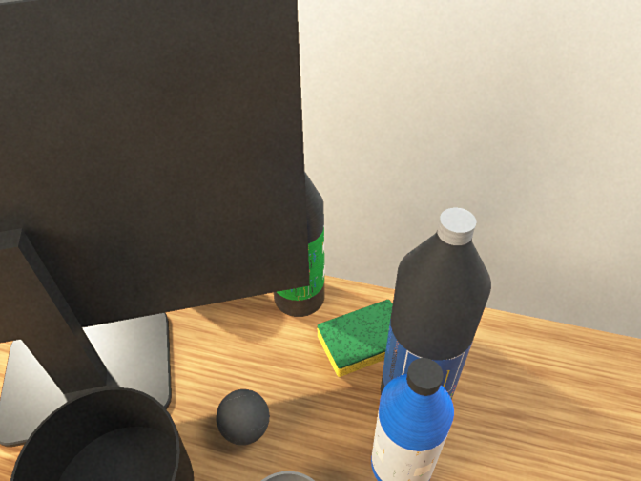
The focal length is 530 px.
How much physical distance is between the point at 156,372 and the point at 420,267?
0.400m

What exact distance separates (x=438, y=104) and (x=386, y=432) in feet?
1.902

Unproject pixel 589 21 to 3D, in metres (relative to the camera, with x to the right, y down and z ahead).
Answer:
(0.371, -0.302, 0.752)

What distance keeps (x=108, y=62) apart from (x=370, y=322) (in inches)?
18.39

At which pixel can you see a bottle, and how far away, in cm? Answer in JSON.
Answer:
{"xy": [411, 424], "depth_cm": 48.9}

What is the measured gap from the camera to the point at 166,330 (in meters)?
0.741

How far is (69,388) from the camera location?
670 millimetres

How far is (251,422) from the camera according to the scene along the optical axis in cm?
60.3

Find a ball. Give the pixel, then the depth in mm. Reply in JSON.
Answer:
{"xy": [242, 417], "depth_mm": 601}

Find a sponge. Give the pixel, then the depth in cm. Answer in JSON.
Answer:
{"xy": [357, 337], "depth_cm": 71.1}

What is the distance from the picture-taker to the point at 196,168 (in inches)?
19.76

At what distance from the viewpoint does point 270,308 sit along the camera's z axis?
0.777 metres

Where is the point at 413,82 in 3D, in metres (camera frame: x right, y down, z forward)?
(0.152, -0.259, 0.884)

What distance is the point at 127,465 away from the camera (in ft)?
2.035

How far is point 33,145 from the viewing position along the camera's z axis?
1.461ft

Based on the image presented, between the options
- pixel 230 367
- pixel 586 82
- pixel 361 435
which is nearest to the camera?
pixel 361 435

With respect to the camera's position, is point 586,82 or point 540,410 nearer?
point 540,410

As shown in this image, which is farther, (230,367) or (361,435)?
(230,367)

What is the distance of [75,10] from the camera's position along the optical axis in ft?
1.238

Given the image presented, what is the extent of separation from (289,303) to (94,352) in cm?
26.2
